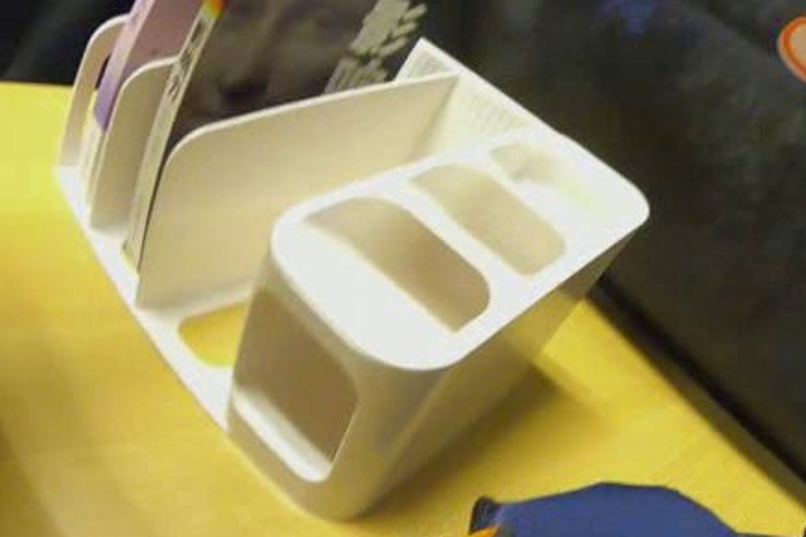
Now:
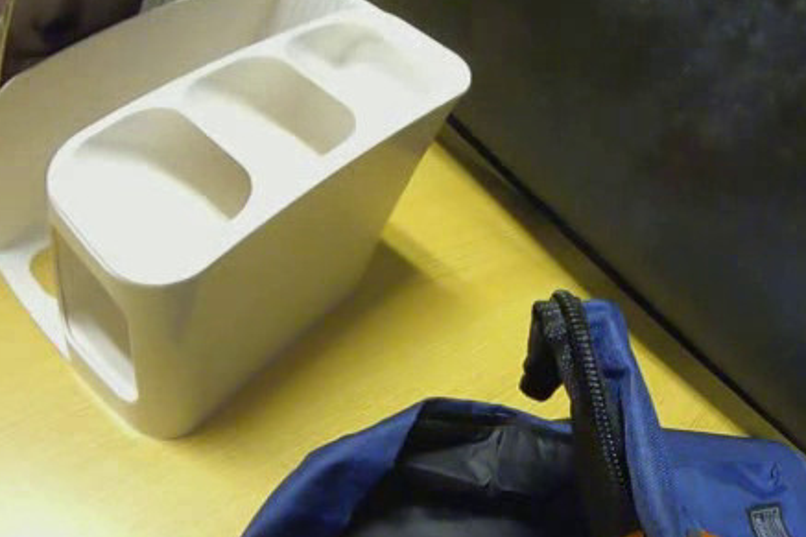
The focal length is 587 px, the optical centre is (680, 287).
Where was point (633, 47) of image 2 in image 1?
[769, 185]
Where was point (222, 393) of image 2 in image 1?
[395, 482]
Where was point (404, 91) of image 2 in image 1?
[587, 215]
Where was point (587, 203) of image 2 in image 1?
[713, 328]
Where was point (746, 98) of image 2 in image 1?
out of view
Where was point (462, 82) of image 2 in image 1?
[640, 214]
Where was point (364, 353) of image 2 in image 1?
[517, 457]
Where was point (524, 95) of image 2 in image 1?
[659, 223]
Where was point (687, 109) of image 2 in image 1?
out of view
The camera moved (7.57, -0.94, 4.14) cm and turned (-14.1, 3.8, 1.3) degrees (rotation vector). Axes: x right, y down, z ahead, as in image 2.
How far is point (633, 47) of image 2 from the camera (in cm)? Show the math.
Same point in image 1: (769, 185)
Lens distortion: too large to triangulate
Depth by eye: about 41.2 cm
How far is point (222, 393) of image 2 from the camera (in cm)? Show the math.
Same point in image 1: (395, 482)
Lens distortion: too large to triangulate
Depth by eye: about 24.6 cm
